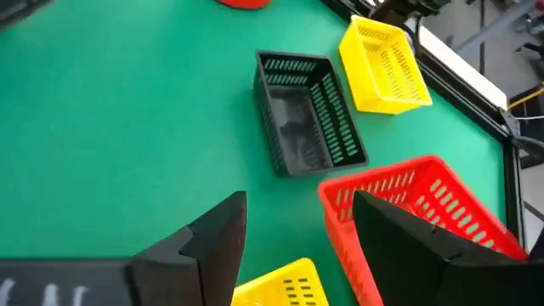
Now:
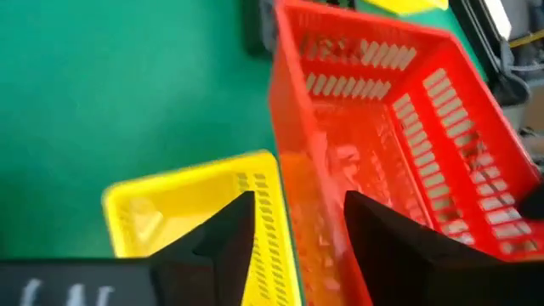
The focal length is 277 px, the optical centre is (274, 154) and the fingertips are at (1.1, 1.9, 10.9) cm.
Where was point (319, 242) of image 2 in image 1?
out of view
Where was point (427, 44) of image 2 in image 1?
[420, 166]
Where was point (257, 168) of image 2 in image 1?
[300, 273]
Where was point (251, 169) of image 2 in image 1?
[296, 275]
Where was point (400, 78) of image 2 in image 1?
[411, 187]
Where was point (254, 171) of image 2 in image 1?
[298, 276]
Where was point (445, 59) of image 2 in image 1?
[437, 173]
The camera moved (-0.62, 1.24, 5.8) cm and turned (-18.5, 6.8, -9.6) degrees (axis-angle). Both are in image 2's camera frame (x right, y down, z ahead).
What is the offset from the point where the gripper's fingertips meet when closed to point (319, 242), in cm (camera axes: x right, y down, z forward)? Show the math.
Match in image 1: out of view, so can't triangulate
Depth: about 10.8 cm
Right of the camera = (x - centre x) * depth / focal length = (319 - 274) * 10.8 / 277 = 1.8 cm
Down from the camera = (y - centre y) * depth / focal length = (242 - 154) * 10.8 / 277 = 3.4 cm
From the fingertips = (right, down, depth) - fingertips = (1.8, 3.4, 10.8) - (1.1, 1.9, 10.9) = (0.7, 1.5, -0.1) cm
If I closed now, would that point be between the fingertips? maybe
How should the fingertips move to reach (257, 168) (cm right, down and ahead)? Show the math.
Match in image 1: (300, 273)
Lens distortion: small
Corrected for the turn = (300, 273) rotated by (18.5, -6.8, 9.6) degrees = (255, 177)
Disparity in y = 177 - 168 = 9 px, too small to triangulate
Depth: about 20.8 cm
Right of the camera = (x - centre x) * depth / focal length = (257 - 274) * 20.8 / 277 = -1.3 cm
Down from the camera = (y - centre y) * depth / focal length = (168 - 154) * 20.8 / 277 = 1.1 cm
From the fingertips = (right, down, depth) - fingertips = (-1.3, 1.1, 20.8) - (1.1, 1.9, 10.9) = (-2.4, -0.8, 9.9) cm
If I closed now, would that point be between the fingertips? no
